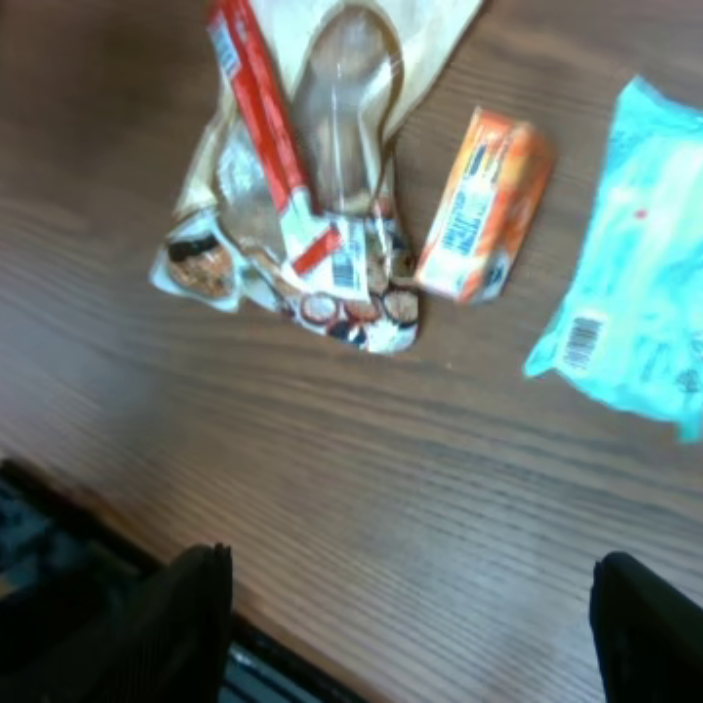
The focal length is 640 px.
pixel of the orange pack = [483, 206]
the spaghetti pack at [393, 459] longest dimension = Spaghetti pack not found
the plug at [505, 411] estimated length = Can't see any plug
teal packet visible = True
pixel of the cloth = Not visible
